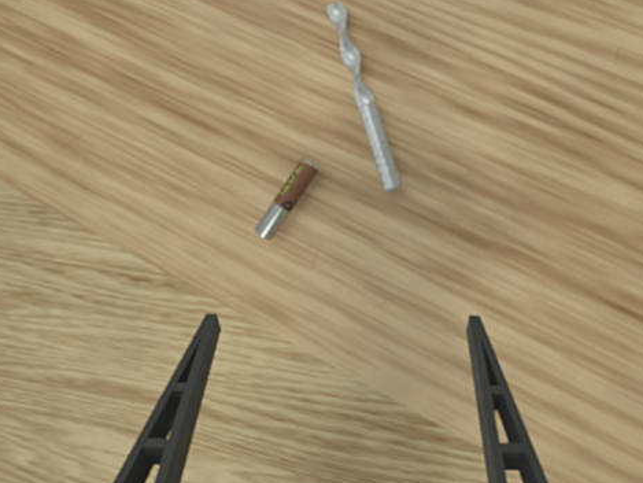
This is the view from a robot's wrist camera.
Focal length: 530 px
Less than 10 cm between the lens and the battery seen at (285, 199)? True or false?
Answer:
False
For the spot at (98, 358) and the spot at (605, 69), which is farther from the camera?
Answer:
Probably the spot at (98, 358).
Work out how far the spot at (318, 393) is from the camera's viewpoint. Report lengths in cm.
Answer:
I'd say 27.4 cm.
